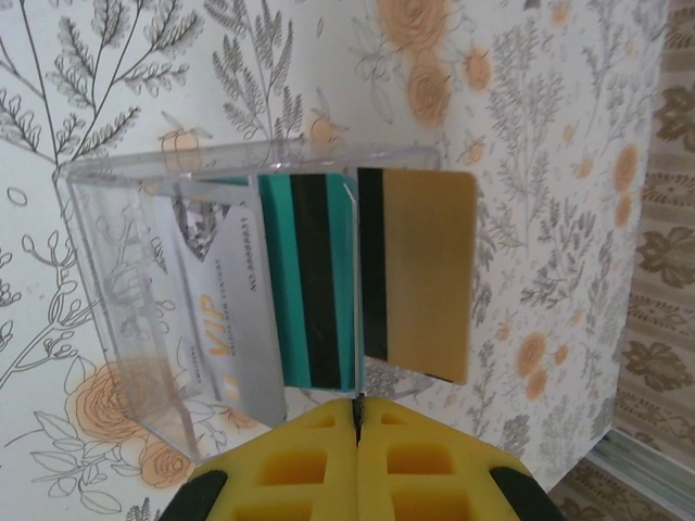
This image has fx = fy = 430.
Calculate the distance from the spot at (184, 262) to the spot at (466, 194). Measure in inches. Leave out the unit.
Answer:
4.1
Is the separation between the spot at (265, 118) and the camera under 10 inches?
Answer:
yes
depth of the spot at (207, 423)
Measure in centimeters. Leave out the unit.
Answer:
19.8
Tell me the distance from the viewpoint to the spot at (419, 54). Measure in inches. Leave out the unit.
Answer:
8.3
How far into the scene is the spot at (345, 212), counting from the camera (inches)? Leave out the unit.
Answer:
5.6
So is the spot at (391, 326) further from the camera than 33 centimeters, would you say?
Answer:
no
